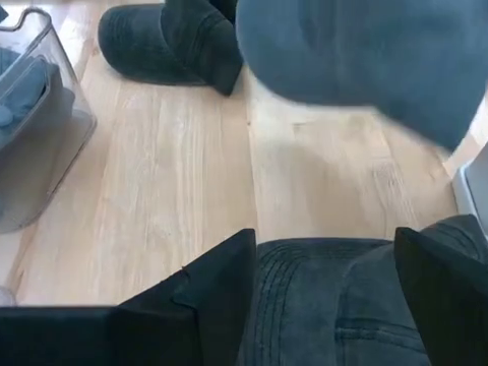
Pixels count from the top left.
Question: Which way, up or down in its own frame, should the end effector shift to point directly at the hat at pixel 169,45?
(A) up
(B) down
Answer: A

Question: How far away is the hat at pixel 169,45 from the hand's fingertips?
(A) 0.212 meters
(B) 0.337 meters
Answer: B

